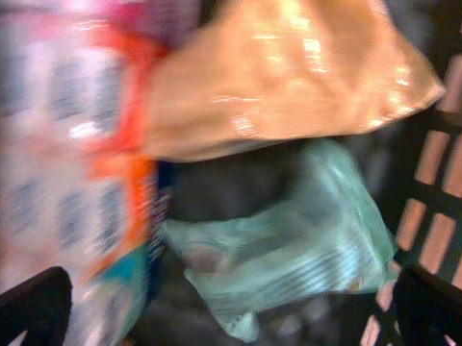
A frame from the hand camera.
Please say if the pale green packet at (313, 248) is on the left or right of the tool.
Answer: right
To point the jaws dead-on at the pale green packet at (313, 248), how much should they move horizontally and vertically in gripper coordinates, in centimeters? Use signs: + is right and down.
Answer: [3.6, 3.3]
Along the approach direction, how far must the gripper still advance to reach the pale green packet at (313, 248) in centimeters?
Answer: 5.7
